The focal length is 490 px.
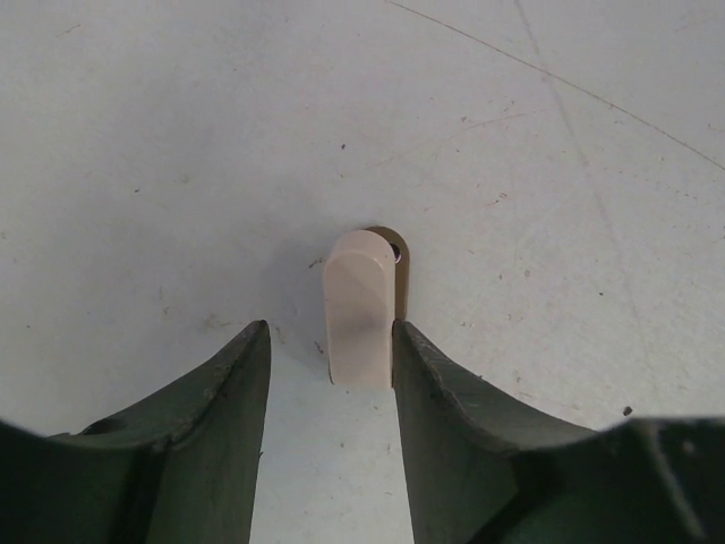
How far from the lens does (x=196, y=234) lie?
0.226 metres

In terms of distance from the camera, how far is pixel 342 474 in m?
0.207

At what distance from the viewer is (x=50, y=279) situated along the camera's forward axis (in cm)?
23.6

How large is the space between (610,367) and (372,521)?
0.115 meters

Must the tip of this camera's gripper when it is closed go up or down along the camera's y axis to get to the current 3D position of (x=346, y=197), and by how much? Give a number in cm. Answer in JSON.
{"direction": "up", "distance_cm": 5.1}

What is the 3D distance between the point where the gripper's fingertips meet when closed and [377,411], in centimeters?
7.3

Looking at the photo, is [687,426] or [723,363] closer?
[687,426]

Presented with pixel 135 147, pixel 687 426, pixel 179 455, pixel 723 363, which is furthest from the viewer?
pixel 135 147

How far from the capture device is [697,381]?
0.628ft

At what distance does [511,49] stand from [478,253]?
89mm

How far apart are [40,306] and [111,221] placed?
0.188ft

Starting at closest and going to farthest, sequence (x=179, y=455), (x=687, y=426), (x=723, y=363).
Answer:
(x=687, y=426)
(x=179, y=455)
(x=723, y=363)

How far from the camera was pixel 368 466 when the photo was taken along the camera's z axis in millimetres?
206

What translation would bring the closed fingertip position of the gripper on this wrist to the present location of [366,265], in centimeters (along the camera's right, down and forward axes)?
(1.1, -2.0, 0.6)

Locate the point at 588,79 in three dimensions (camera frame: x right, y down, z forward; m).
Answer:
(0.093, -0.079, 0.206)

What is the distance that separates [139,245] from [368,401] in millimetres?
132

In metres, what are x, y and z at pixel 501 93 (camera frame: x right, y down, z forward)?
(0.059, -0.076, 0.211)

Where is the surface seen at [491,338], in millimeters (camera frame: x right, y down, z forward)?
(53, 27, 203)

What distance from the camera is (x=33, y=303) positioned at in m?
0.236

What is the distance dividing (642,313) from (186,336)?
19.4 cm

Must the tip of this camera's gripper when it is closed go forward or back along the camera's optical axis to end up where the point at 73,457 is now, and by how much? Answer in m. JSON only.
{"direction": "back", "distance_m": 0.108}

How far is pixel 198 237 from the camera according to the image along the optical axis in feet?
0.740

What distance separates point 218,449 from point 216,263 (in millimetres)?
154

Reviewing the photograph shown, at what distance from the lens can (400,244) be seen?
211 millimetres

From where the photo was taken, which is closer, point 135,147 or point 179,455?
point 179,455

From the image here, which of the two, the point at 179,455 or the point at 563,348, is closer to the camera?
the point at 179,455

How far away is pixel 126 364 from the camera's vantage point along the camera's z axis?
0.741 feet
